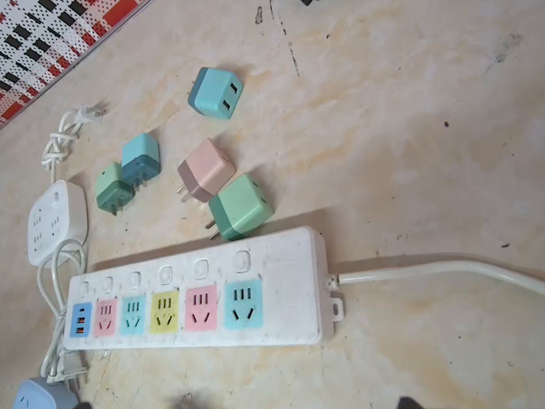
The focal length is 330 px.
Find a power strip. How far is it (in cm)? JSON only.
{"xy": [242, 293], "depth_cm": 25.3}
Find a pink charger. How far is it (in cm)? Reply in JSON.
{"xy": [207, 169], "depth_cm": 30.9}
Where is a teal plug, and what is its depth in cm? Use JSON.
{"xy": [213, 94], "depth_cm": 32.8}
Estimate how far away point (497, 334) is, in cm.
19.0
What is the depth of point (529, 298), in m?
0.186
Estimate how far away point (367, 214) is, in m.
0.245
